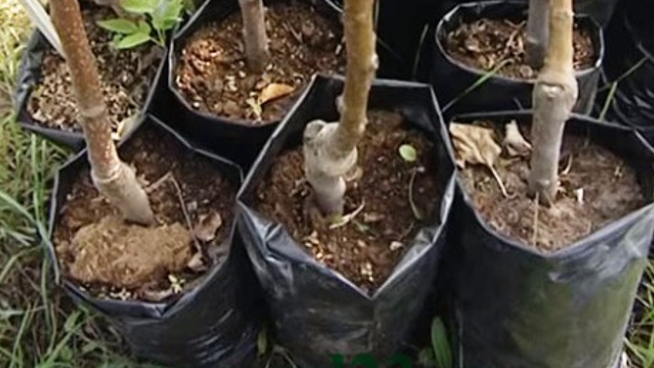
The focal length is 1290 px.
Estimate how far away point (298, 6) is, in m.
1.419
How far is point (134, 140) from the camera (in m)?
1.323
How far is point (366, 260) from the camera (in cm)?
120.5
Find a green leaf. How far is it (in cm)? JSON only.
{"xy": [440, 344], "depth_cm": 131.6}
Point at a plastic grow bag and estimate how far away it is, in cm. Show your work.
Pixel: (322, 290)
Endpoints: (325, 367), (376, 82)
Apparent size = √((376 - 325)² + (367 - 82)²) = 290 px
Actual size ≈ 27.1 cm
Distance = focal length · actual size / apparent size = 1290 · 27.1 / 290 = 120.5 cm
